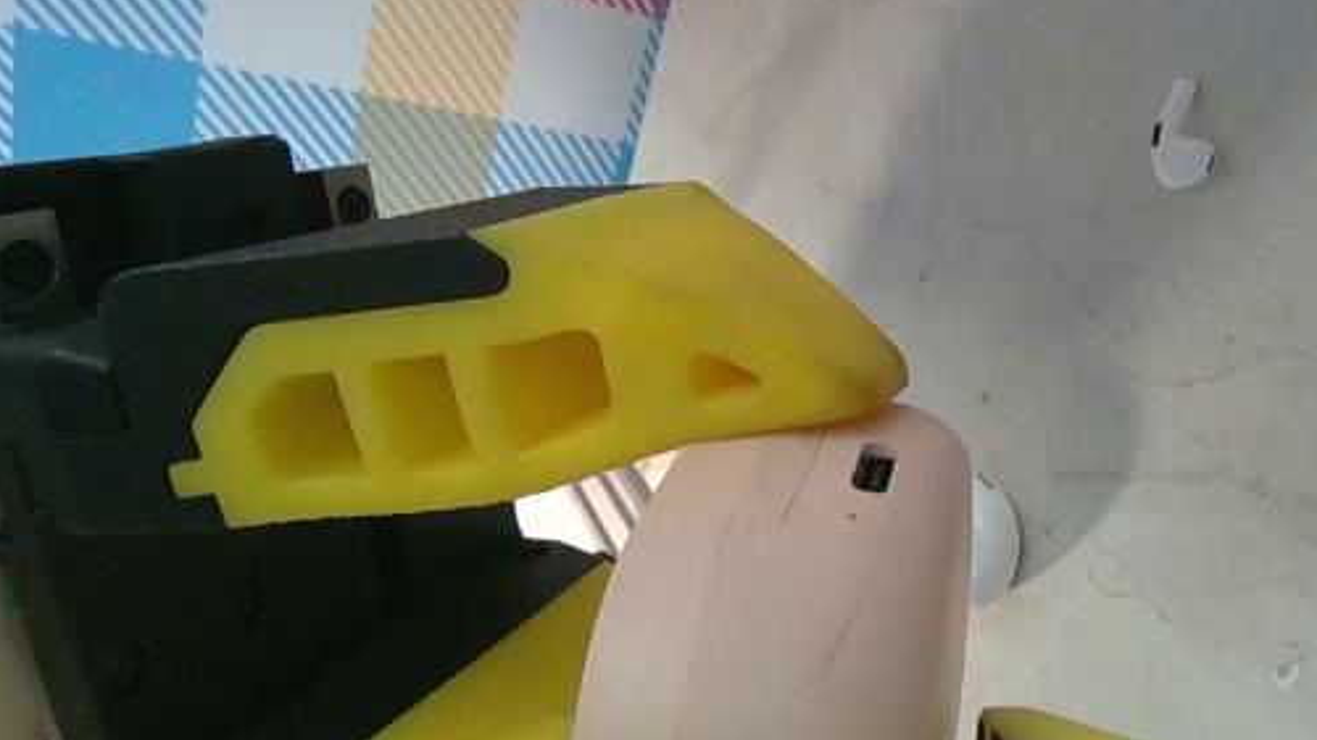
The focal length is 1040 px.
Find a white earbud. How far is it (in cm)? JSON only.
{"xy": [1181, 156], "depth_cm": 29.0}
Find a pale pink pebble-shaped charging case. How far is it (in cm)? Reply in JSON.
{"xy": [767, 714], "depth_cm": 7.4}
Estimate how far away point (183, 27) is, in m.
0.58
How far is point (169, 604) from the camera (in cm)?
11.6
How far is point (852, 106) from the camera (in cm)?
45.4
